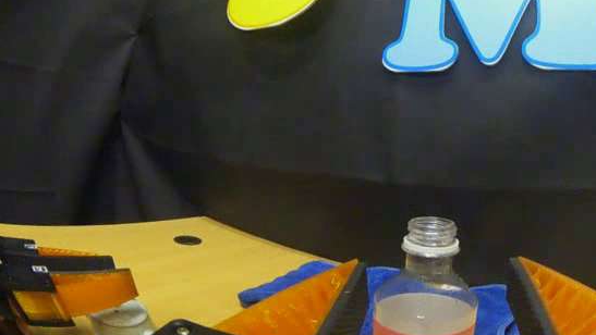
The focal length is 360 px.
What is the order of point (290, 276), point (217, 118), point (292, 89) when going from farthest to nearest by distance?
point (217, 118) > point (292, 89) > point (290, 276)

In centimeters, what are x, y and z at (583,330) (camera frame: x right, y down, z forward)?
(7.6, 6.3, 6.9)

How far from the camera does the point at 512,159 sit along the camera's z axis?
1.197 ft

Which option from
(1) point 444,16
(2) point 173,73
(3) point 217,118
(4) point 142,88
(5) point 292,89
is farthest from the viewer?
(4) point 142,88

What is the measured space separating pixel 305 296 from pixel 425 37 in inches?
16.35

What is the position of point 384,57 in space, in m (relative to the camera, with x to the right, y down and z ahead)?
(0.115, -0.175, 0.453)

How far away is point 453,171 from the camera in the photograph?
41.5cm

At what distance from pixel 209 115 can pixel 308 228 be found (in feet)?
1.052

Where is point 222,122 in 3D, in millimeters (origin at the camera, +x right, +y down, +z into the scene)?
(-152, -92, 674)

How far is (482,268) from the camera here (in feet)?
1.395

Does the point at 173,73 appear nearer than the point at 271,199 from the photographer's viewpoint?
No

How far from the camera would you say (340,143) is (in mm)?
518

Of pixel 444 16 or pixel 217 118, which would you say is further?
pixel 217 118

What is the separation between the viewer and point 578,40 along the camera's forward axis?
288 millimetres

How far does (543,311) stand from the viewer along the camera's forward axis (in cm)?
8.6

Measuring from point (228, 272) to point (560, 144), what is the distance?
52.7 cm

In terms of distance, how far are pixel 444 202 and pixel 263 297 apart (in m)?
0.276

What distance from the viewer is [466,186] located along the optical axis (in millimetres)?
409

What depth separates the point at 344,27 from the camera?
1.616ft

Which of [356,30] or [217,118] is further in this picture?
[217,118]

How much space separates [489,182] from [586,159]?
12.9 cm

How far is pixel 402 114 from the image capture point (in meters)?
0.448

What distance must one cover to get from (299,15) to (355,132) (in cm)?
25.3
